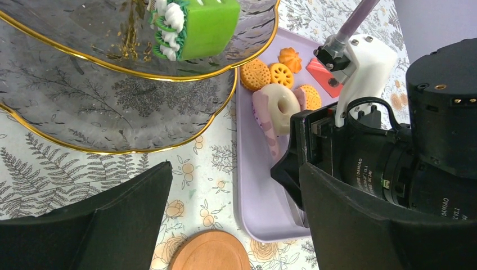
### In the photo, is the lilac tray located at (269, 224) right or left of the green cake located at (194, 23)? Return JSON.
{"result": "right"}

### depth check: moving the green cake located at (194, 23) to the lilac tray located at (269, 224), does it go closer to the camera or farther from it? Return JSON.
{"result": "farther"}

